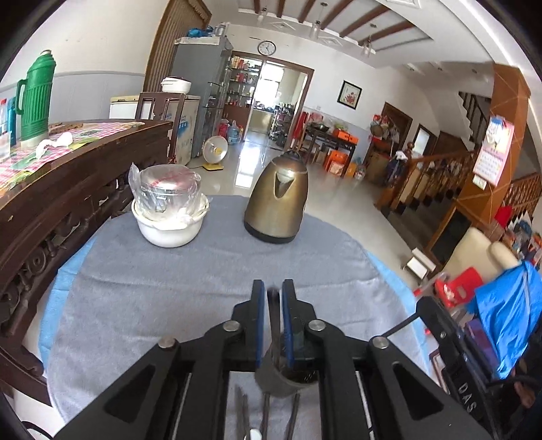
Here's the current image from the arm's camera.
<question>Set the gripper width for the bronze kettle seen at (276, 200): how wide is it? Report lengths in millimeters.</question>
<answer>136 mm</answer>
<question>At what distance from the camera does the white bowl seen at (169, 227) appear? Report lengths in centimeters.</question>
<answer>37 cm</answer>
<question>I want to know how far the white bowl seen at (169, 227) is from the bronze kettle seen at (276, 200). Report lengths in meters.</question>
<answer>0.25 m</answer>
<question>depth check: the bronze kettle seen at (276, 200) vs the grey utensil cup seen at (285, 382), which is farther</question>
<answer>The bronze kettle</answer>
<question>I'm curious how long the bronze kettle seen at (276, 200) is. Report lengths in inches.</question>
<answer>9 in</answer>
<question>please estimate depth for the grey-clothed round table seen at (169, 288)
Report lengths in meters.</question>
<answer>0.35 m</answer>
